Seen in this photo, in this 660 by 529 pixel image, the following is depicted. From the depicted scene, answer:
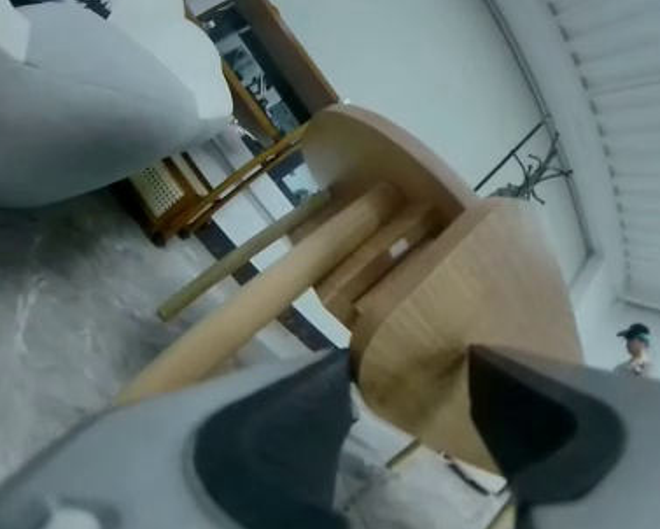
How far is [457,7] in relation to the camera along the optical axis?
118.1 centimetres

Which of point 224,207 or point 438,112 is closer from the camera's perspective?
point 224,207

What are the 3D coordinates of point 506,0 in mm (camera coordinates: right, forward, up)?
(1215, 1091, 2016)

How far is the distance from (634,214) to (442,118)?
8.002 feet

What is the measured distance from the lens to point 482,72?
1339 millimetres

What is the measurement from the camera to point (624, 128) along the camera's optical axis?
1141 millimetres

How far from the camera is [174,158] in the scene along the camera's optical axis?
876 mm

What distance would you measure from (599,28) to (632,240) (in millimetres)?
2333

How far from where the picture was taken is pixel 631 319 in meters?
1.936

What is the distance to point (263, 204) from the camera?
3.625ft

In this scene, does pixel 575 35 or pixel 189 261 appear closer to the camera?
pixel 189 261

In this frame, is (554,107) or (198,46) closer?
(198,46)

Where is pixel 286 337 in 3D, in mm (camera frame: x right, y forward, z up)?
(-193, 1177, -313)

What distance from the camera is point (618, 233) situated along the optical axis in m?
1.771

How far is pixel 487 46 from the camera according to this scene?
1292 mm

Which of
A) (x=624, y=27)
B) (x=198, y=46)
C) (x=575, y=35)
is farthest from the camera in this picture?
(x=575, y=35)

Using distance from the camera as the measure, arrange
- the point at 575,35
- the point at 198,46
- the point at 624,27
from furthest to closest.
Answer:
the point at 575,35, the point at 624,27, the point at 198,46

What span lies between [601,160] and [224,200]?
2946mm

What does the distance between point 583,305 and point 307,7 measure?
3404 mm

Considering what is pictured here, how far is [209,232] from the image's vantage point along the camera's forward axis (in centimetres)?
109.7

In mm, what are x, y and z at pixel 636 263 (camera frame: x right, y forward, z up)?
(3517, 1809, -172)

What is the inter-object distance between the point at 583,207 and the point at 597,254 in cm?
68.1

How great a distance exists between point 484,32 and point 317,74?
5.613 ft
